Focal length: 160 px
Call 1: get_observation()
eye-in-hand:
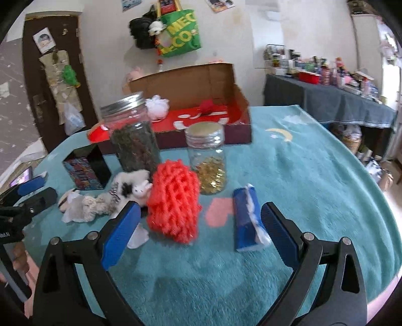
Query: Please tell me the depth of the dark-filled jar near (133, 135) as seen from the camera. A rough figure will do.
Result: Somewhere near 161 mm.
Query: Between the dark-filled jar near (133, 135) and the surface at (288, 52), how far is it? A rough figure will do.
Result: 1482 mm
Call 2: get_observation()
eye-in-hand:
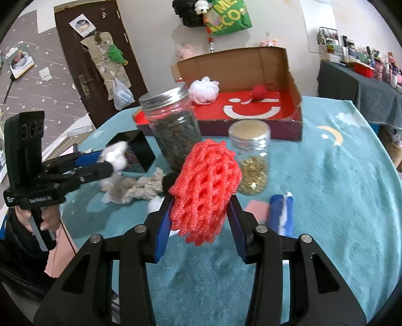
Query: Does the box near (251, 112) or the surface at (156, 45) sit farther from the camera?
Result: The surface at (156, 45) is further.
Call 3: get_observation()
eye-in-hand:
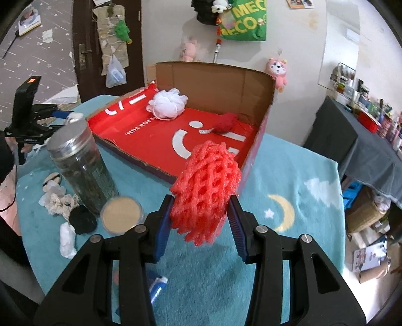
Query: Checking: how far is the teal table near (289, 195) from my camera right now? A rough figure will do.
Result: It's about 217 mm away.
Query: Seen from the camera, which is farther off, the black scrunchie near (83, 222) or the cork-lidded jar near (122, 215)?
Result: The black scrunchie is farther.
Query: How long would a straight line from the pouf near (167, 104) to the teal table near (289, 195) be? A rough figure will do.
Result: Somewhere around 327 mm.
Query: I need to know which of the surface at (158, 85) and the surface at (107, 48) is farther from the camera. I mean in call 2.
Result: The surface at (158, 85) is the more distant one.
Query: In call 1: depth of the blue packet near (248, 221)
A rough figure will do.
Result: Roughly 132 mm from the viewpoint.
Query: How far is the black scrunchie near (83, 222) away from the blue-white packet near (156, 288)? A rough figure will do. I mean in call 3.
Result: My estimate is 120 mm.
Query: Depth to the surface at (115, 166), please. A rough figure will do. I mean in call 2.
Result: It's roughly 157 mm from the lens.
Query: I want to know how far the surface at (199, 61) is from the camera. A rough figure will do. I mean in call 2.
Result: Somewhere near 427 mm.
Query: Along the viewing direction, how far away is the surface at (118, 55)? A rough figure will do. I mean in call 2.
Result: The camera is 1121 mm from the surface at (118, 55).
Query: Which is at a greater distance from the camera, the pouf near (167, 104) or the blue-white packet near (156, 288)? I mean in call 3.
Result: The more distant is the pouf.
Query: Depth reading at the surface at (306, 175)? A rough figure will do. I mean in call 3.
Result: 253 mm.
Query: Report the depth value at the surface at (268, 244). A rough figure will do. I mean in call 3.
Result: Close to 61 mm.
